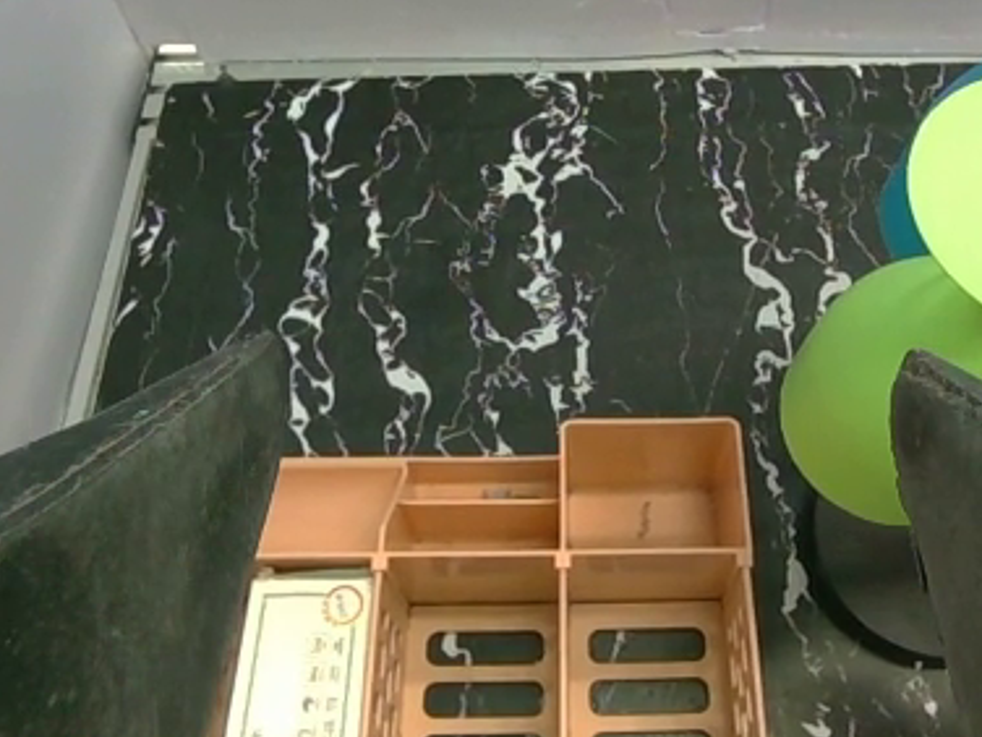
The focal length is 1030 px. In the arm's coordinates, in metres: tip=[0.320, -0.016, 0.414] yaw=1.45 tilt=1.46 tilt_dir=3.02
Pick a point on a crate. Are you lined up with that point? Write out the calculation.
Crate: at (484, 665)
Spot straight below the gripper: (563, 722)
Error right in the picture ≈ -0.040 m
Error up in the picture ≈ 0.037 m
Picture right, in the arm's axes = (cos(yaw), sin(yaw)) = (cos(1.45), sin(1.45)) = (0.121, 0.993)
Picture up, in the arm's axes = (-sin(yaw), cos(yaw)) = (-0.993, 0.121)
Move = error right × picture right + error up × picture up = -0.040 × (0.121, 0.993) + 0.037 × (-0.993, 0.121) = (-0.042, -0.035) m
New position = tip + move = (0.320, -0.016) + (-0.042, -0.035) = (0.278, -0.051) m
Length of the move = √((-0.042)² + (-0.035)²) = 0.055 m
Lined up (within 0.02 m)? 0.055 ≥ 0.02, so no
